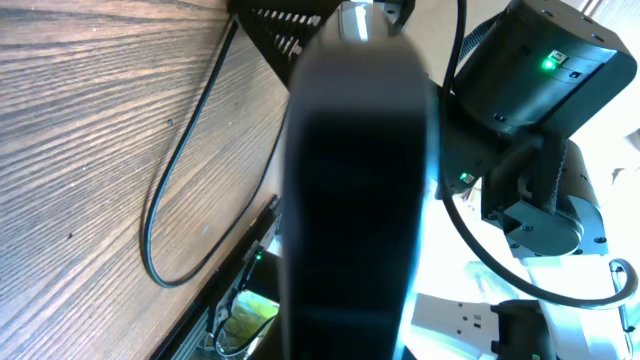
What's the distance to point (243,114) from the camera position in centimetres?
Answer:
approximately 31.8 cm
closest to cam between point (74,153) and point (526,201)?
Answer:
point (74,153)
Is point (268,218) at a shallower depth than point (531,45)? True or false?
Answer:
false
depth from camera for point (36,93)
(Unit: centimetres)
Answer:
approximately 12.3 cm
How far is point (182,225) to point (531,45) in centimetres?
Answer:
approximately 28.0 cm
